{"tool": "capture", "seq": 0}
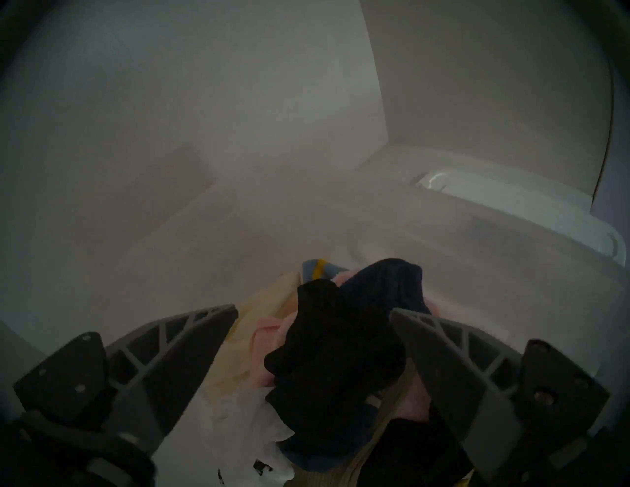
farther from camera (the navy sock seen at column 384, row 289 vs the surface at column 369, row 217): the surface at column 369, row 217
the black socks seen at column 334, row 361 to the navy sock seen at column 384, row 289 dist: 8 centimetres
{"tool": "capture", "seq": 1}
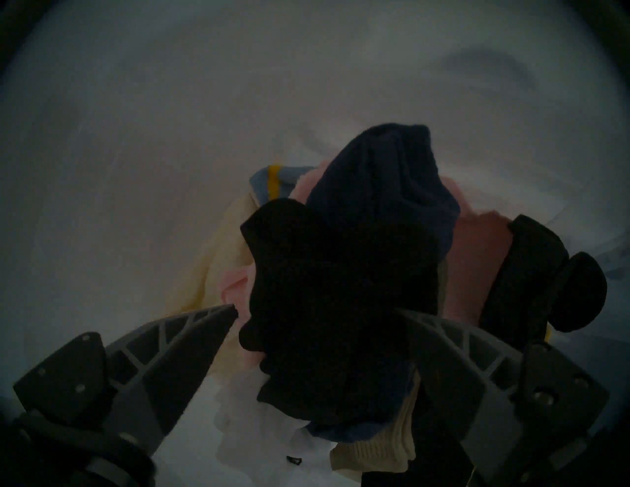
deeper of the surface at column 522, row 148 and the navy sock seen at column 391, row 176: the surface at column 522, row 148
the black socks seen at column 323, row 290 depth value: 10 centimetres
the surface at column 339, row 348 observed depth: 10 centimetres
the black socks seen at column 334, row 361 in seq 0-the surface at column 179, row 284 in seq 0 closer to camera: the black socks seen at column 334, row 361 in seq 0
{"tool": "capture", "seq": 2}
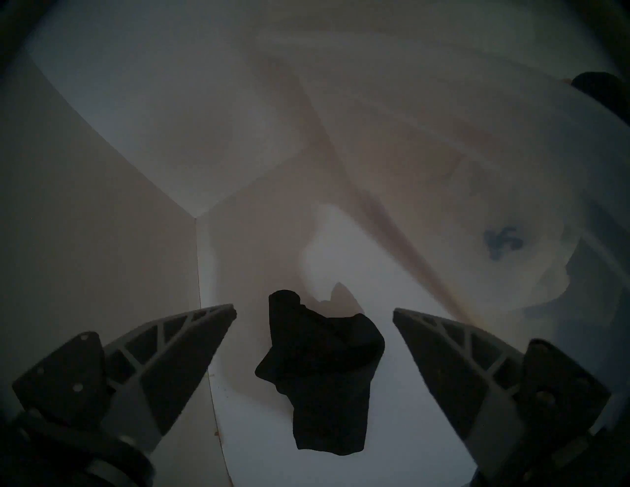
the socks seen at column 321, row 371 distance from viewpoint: 20 centimetres
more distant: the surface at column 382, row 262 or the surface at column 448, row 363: the surface at column 382, row 262
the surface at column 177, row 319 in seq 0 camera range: 8 centimetres
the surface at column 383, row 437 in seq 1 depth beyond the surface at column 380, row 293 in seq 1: 4 centimetres
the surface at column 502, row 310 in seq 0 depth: 28 centimetres
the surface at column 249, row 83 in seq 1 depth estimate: 42 centimetres
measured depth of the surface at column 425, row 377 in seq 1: 8 centimetres
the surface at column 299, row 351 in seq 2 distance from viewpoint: 22 centimetres
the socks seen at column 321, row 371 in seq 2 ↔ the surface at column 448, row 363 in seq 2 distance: 16 centimetres
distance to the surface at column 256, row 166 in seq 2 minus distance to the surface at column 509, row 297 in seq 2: 25 centimetres
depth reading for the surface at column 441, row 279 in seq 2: 24 centimetres
